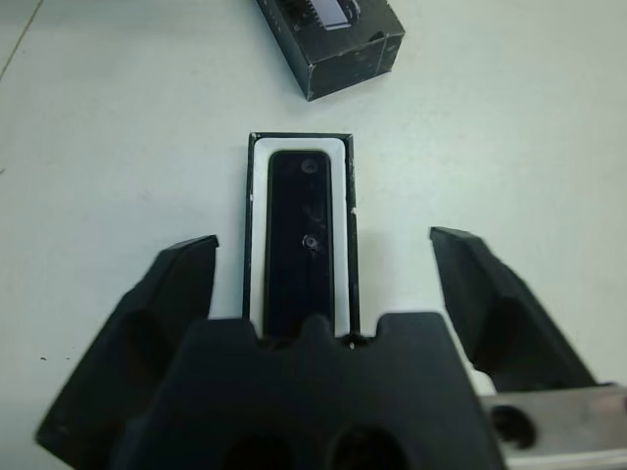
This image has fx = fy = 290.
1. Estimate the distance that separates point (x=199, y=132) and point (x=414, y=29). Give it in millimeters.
142
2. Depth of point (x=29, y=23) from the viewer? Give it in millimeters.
160
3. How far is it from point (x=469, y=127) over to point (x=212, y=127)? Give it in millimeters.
144
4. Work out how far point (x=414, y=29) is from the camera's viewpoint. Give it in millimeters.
175
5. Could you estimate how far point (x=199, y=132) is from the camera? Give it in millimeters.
155
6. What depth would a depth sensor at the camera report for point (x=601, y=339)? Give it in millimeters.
150
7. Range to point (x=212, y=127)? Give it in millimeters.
156
